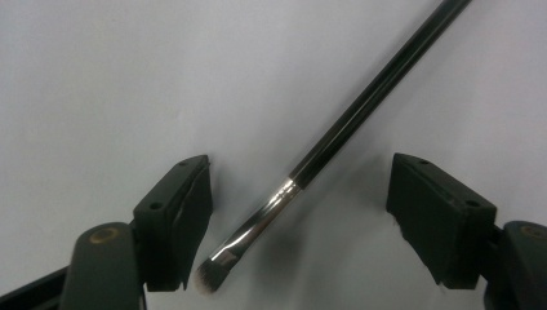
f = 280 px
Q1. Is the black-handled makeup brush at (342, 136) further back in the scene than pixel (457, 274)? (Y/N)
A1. Y

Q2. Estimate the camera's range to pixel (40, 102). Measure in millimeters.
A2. 100 mm from the camera.

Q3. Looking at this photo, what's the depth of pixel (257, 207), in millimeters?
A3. I'd estimate 104 mm.

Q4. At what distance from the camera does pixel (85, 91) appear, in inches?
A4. I'd say 3.9 in.

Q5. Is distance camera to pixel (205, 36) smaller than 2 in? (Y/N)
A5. N

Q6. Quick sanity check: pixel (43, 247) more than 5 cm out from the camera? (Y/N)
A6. Y

